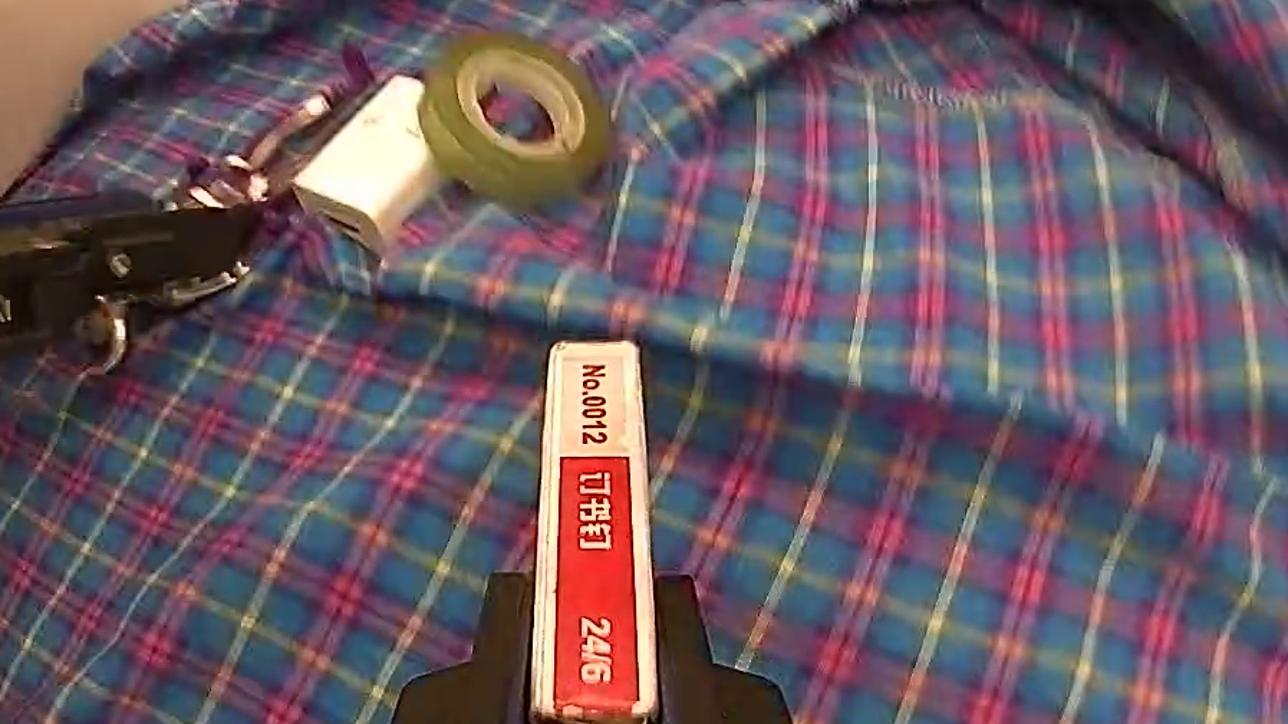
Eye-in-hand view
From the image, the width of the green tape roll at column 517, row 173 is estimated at 4.8 centimetres.
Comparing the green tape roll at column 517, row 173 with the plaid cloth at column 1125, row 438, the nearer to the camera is the plaid cloth.
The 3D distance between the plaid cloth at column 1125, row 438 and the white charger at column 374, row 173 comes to 17.3 centimetres.
